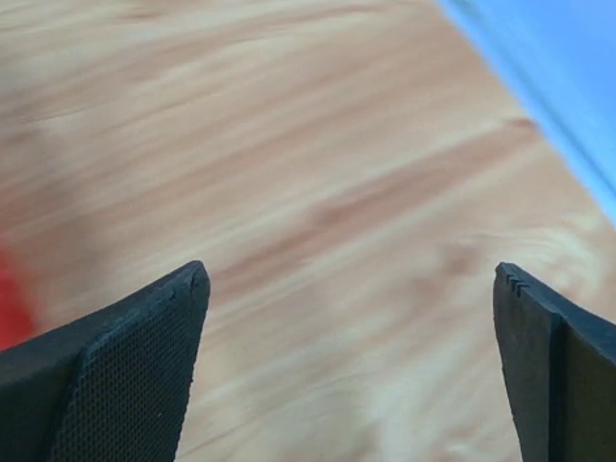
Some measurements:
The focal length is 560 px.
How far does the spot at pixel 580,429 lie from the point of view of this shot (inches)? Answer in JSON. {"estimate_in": 3.3}
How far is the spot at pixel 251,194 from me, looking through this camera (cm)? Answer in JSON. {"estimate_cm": 29.8}
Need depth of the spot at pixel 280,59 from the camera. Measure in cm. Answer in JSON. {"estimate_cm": 33.4}
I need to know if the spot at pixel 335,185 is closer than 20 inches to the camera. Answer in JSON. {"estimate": true}
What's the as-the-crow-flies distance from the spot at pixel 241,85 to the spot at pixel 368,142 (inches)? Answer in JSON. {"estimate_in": 3.1}
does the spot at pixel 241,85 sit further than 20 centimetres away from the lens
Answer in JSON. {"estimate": true}
